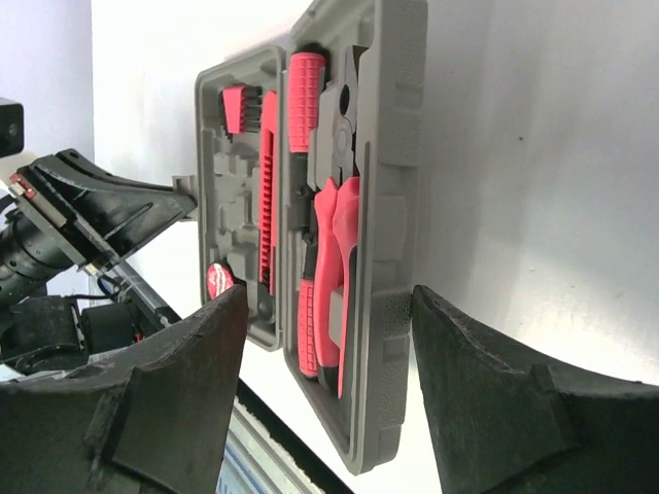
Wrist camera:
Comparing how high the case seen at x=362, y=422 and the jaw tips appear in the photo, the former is lower.
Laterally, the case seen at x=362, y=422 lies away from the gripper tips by 0.5 inches right.
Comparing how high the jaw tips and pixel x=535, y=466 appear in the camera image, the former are higher.
